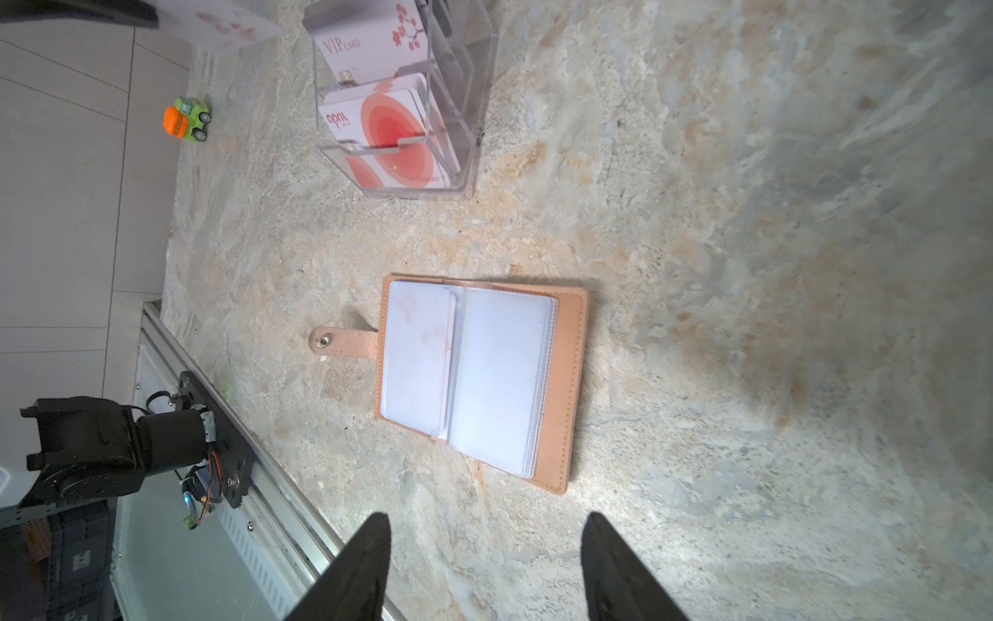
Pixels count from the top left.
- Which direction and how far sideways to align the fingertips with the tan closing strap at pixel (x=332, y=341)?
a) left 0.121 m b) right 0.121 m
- a
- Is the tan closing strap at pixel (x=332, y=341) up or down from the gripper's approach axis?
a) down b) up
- a
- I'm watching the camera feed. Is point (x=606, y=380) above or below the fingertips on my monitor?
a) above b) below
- a
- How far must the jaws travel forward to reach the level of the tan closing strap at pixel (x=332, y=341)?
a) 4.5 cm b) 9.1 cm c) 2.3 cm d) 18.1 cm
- d
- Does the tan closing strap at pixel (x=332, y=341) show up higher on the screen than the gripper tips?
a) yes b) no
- a
